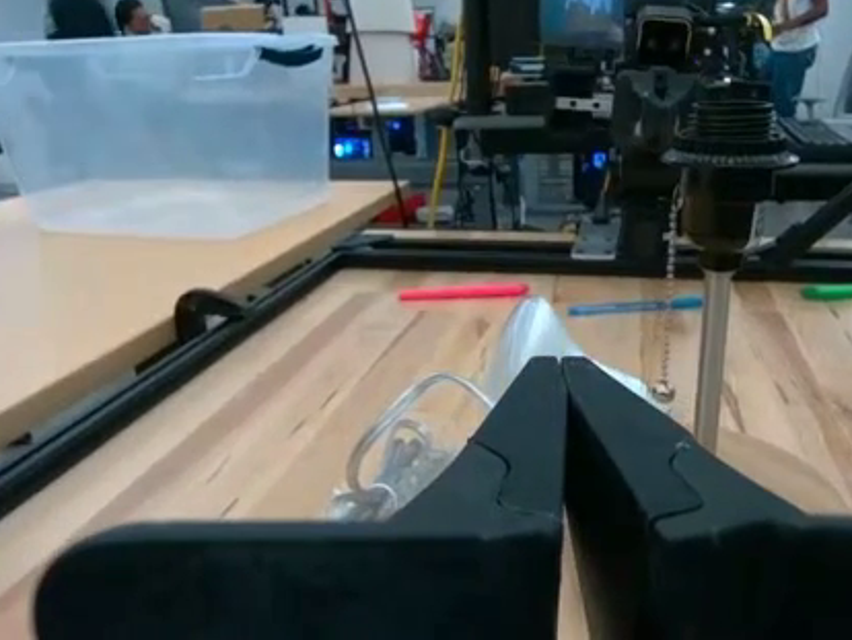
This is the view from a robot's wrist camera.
Q1. lateral delta fingertips to the metal post at <717, 278>
Measure in metres.
A1. right 0.085

Q2. From this vantage point, how far off is the metal post at <717, 278> in metres? Leave out the unit.
A2. 0.301

